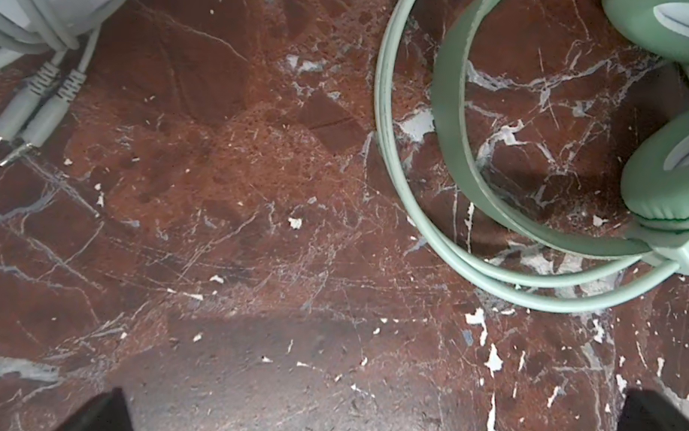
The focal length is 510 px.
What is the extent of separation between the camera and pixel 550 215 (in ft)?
0.911

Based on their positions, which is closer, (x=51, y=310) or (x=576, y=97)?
(x=51, y=310)

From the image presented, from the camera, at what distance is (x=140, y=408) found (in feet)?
0.799

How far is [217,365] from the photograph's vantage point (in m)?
0.248

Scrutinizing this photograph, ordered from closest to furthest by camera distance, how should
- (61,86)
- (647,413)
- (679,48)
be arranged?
(647,413) → (61,86) → (679,48)

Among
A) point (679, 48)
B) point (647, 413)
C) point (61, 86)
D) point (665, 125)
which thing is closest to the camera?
point (647, 413)

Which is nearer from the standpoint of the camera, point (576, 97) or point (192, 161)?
point (192, 161)

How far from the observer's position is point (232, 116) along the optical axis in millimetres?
238

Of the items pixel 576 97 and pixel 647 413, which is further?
pixel 576 97

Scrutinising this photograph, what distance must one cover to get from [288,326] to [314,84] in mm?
109

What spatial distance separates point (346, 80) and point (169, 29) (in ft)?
0.279

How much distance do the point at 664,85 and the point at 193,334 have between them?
0.954 feet

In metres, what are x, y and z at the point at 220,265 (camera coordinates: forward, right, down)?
(0.244, -0.057, 0.020)

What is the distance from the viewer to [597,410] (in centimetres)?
29.4

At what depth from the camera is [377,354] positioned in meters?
0.264

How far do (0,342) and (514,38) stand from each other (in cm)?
27.6

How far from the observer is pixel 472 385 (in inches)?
10.89

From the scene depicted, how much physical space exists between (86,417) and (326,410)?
0.174 metres

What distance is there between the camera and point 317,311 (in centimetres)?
25.6

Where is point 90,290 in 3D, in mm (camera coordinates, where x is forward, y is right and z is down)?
(234, -109, 28)

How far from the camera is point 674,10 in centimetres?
23.3

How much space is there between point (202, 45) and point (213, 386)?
147 mm

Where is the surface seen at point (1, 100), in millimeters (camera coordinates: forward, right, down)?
(219, -145, -47)
